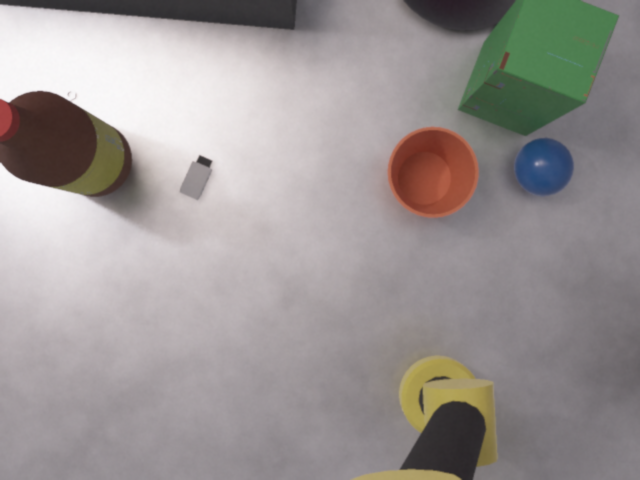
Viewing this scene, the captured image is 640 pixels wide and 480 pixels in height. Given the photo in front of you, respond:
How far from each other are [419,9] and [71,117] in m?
0.371

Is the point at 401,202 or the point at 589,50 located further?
the point at 401,202

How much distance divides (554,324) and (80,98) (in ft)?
1.723

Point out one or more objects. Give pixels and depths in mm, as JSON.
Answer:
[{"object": "box", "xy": [538, 63], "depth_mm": 736}, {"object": "cup", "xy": [433, 172], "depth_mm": 948}]

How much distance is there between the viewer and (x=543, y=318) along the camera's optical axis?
95.1cm

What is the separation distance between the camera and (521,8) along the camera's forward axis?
73.7 cm

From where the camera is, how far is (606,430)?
3.115 ft

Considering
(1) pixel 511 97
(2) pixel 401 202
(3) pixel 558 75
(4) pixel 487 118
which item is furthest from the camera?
(4) pixel 487 118

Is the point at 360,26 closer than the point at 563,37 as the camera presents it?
No

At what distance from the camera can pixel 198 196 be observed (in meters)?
0.944

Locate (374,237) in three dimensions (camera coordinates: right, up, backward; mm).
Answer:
(54, 2, -952)

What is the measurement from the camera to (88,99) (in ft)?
3.127

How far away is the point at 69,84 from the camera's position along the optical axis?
95.3 centimetres

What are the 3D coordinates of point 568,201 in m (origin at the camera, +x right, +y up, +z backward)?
(0.248, 0.038, -0.952)

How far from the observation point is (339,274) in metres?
0.951

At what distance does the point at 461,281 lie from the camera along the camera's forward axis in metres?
0.951

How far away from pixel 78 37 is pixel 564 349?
0.578 metres

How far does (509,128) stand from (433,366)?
247 millimetres
